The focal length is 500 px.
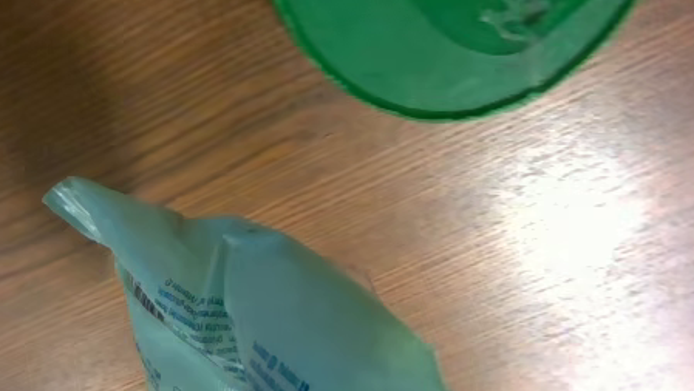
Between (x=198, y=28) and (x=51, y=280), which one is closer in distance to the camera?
(x=198, y=28)

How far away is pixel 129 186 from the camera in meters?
0.177

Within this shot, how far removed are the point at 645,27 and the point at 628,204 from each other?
0.233 feet

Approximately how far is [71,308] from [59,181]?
0.185 feet

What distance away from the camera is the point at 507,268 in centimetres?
21.8

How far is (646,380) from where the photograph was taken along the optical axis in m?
0.265

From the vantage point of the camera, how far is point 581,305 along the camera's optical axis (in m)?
0.235

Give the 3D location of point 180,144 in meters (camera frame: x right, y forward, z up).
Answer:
(-0.059, 0.173, 0.018)

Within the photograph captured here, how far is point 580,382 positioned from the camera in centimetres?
25.8

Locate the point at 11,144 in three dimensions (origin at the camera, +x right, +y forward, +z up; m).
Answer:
(-0.114, 0.164, 0.017)

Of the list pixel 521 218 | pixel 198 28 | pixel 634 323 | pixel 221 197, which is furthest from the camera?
pixel 634 323

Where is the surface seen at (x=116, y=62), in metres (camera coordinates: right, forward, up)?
(-0.074, 0.159, 0.043)

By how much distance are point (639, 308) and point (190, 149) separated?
21.5 centimetres

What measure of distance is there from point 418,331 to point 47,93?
0.175 meters

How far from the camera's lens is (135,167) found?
0.174 metres

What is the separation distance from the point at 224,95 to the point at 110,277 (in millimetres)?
87

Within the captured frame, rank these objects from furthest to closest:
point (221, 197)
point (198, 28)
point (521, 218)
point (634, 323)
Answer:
point (634, 323) → point (521, 218) → point (221, 197) → point (198, 28)

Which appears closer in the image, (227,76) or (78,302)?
(227,76)

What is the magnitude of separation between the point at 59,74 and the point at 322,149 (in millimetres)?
90

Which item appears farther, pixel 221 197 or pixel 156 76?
pixel 221 197

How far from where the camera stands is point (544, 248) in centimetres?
21.7

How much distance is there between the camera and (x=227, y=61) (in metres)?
0.165

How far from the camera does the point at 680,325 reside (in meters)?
0.250
